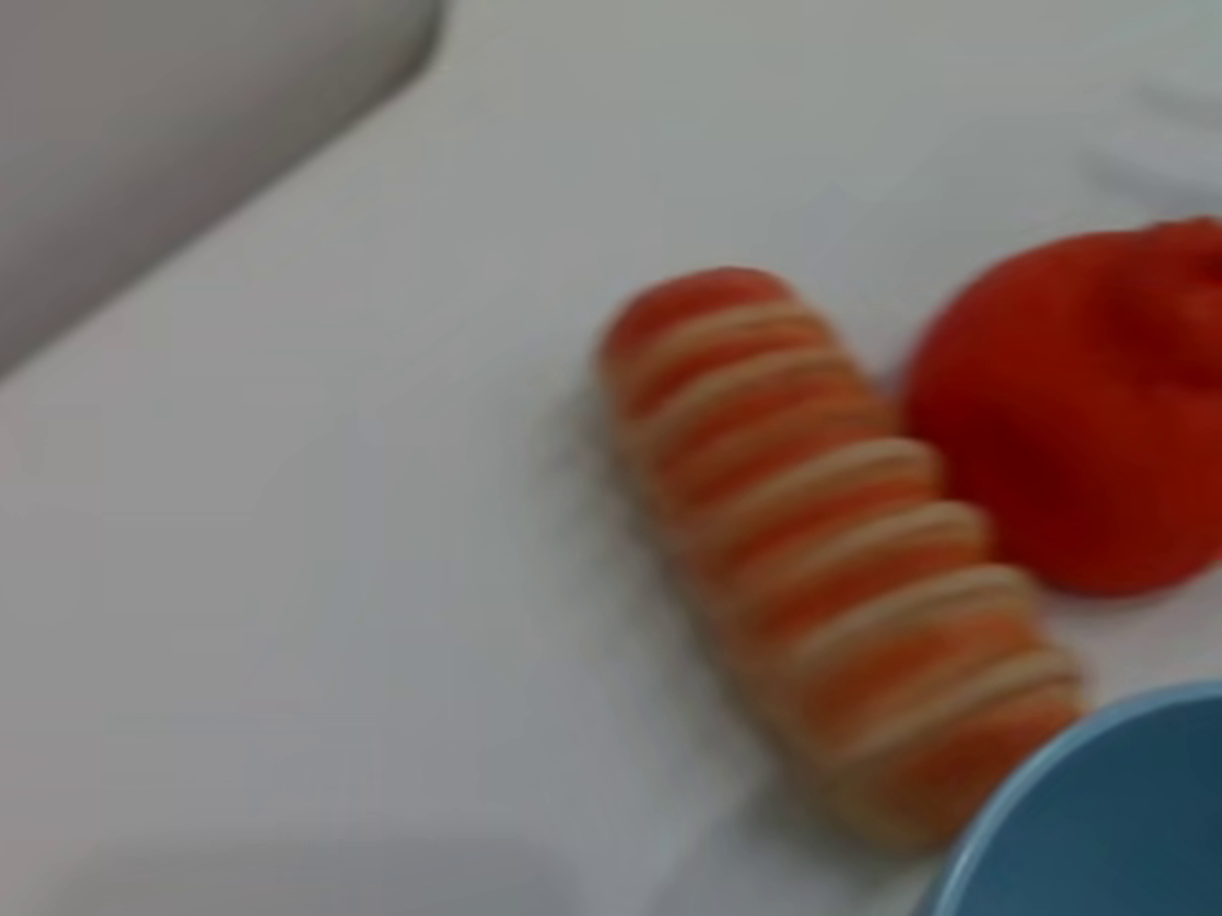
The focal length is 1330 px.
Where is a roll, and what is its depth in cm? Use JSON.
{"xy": [836, 619], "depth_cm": 26.4}
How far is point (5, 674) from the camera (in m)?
0.299
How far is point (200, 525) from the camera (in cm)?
32.1
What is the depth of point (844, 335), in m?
0.357
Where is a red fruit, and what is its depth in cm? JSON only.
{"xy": [1081, 416], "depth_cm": 28.1}
